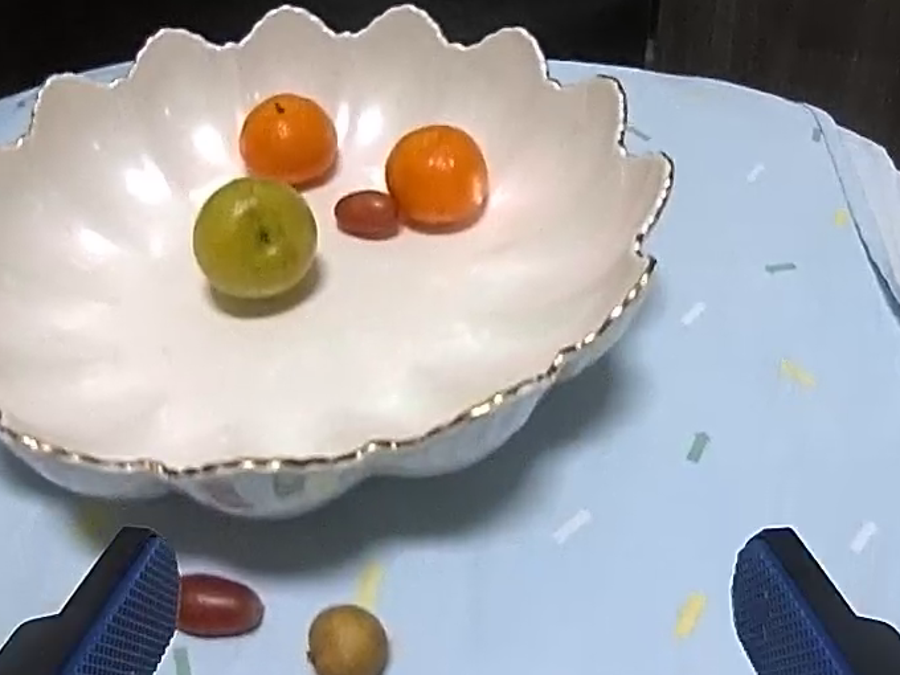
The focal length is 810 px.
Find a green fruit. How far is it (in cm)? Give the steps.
Position in the image: (256, 233)
Edges: (192, 238), (316, 238)
Size in pixels = 316 - 192 = 124 px
True size ~ 4.8 cm
Depth = focal length * true size / size in pixels = 810 * 4.8 / 124 = 31.4 cm
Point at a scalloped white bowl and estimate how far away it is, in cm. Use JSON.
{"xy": [80, 322], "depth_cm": 30.5}
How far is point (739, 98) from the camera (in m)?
0.436
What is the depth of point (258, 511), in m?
0.207
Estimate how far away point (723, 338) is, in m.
0.304
